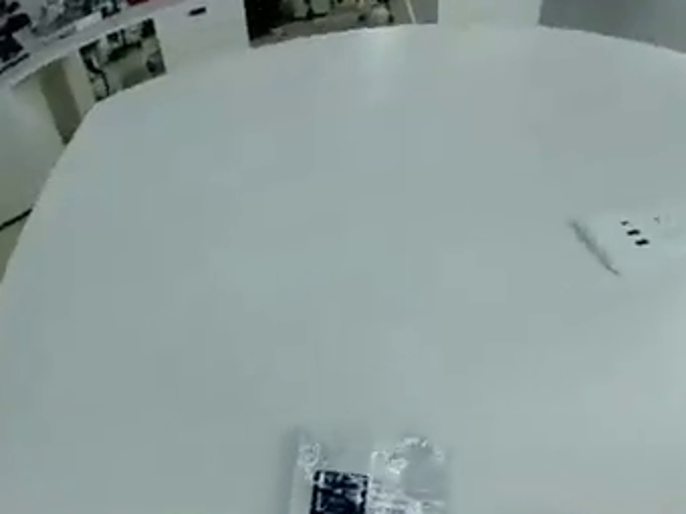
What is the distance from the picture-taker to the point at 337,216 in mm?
279

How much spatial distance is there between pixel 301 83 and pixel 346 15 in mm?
3474

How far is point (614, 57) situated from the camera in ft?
1.922

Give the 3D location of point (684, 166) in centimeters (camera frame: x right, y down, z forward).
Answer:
(33.1, -11.1, 31.9)

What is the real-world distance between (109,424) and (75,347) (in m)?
0.069

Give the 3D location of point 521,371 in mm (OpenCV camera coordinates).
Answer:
(85, 53, 184)

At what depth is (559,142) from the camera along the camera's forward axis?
0.340 metres

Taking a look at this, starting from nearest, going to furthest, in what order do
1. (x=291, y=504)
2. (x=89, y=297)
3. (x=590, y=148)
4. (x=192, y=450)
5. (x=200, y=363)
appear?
(x=291, y=504) → (x=192, y=450) → (x=200, y=363) → (x=89, y=297) → (x=590, y=148)

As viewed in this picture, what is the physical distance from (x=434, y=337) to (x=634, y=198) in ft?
0.708

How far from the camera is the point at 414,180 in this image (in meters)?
0.303

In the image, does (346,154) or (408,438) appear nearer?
(408,438)

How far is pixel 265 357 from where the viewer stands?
20.6 cm

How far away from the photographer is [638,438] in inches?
5.88

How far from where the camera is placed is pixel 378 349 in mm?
203

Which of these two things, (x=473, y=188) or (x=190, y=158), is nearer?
(x=473, y=188)

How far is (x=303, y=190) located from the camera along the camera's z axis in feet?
1.007

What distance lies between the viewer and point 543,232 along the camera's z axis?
9.97 inches

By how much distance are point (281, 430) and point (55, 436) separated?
138 millimetres

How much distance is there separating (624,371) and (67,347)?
325 millimetres

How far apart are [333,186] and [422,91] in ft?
0.646

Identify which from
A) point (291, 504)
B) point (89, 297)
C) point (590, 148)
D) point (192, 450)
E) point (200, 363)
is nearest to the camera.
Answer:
point (291, 504)

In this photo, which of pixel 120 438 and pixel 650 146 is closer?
pixel 120 438

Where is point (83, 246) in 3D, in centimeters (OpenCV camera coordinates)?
(-21.1, -1.8, 30.3)
